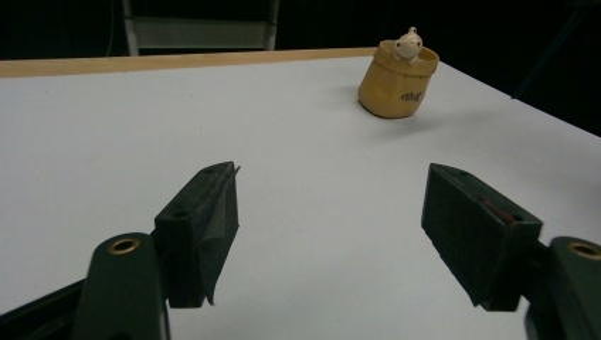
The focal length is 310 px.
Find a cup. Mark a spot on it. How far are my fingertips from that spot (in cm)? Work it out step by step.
Where the fingertips would meet: at (328, 187), depth ≈ 11.2 cm
Cup: at (397, 80), depth ≈ 36.0 cm
Forward = object depth − fingertip depth = 36.0 − 11.2 = 24.8 cm
Right of the fingertips ≈ 10.5 cm
Down from the fingertips ≈ -11.2 cm
Distance = √(forward² + right² + down²) = √(24.8² + 10.5² + (-11.2)²) = 29.2 cm
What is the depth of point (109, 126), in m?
0.279
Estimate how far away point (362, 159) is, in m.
0.314
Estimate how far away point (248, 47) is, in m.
1.763
